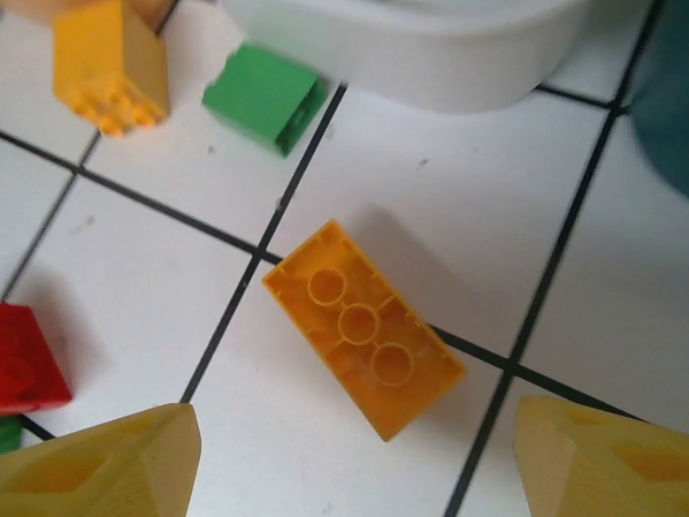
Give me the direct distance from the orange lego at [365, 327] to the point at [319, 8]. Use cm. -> 9.2
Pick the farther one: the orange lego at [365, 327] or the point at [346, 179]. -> point at [346, 179]
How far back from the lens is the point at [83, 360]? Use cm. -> 18.1
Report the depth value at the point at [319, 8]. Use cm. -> 12.2
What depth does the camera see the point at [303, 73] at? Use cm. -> 17.4
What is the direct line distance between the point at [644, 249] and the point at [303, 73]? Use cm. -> 13.6
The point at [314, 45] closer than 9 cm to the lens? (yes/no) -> no
